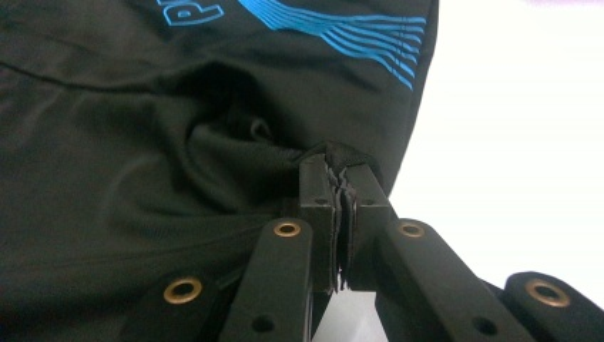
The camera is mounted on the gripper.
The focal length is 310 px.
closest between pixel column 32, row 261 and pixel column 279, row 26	pixel column 32, row 261
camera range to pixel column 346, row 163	0.102 metres
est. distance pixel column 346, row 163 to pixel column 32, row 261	0.125 metres
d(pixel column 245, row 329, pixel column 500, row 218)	0.118 metres
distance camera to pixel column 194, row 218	0.109 metres
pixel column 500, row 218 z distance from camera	0.125 metres
